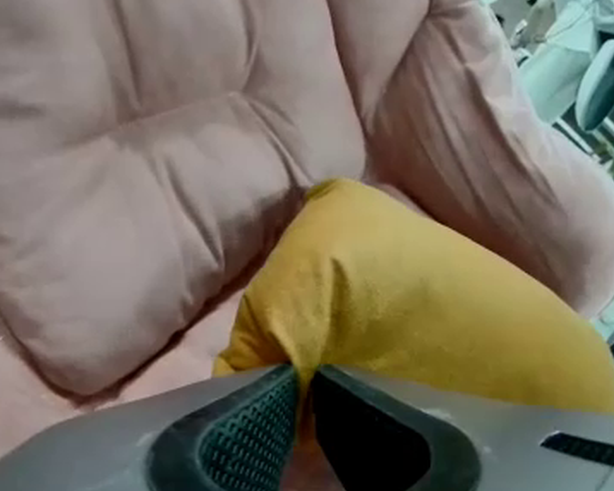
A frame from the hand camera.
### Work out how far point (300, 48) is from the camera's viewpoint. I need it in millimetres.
202

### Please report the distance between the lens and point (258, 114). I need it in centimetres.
20.6

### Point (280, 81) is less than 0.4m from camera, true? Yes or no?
yes

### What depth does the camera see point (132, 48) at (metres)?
0.115

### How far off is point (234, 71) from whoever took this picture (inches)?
7.0

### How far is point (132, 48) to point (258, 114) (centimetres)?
11.1

